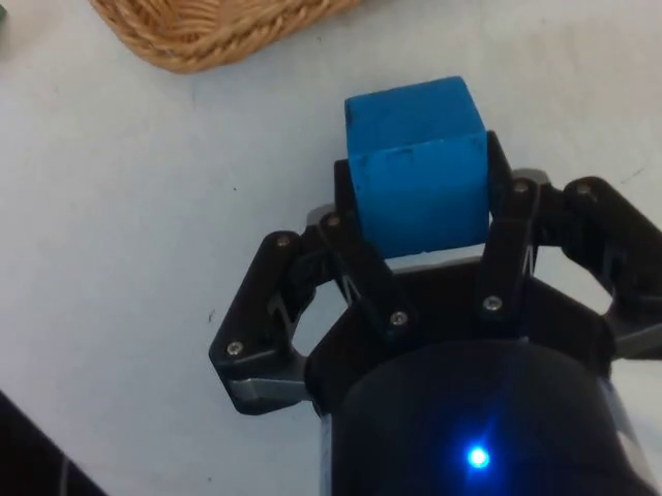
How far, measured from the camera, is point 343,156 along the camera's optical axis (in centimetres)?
38.0

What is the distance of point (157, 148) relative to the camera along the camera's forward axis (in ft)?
1.276

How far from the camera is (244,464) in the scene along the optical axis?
1.918ft

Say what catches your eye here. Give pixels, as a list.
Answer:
- blue block [418, 164]

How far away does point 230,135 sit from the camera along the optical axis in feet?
1.243

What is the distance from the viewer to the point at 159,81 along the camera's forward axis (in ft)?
1.190

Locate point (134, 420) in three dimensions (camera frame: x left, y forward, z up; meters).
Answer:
(0.175, 0.559, -0.142)

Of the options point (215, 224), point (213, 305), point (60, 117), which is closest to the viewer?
point (60, 117)

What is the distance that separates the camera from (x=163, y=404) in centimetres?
54.2

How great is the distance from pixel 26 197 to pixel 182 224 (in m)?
0.104

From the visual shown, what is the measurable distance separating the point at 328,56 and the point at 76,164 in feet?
0.585

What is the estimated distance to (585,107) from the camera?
34.9 centimetres

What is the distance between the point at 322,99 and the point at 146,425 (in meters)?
0.352

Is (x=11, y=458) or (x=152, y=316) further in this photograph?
(x=11, y=458)

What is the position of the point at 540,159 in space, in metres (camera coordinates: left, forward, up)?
(-0.121, 0.370, 0.059)

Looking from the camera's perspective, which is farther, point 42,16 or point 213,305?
point 213,305

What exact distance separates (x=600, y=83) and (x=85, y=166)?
1.014 ft

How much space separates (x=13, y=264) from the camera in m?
0.459
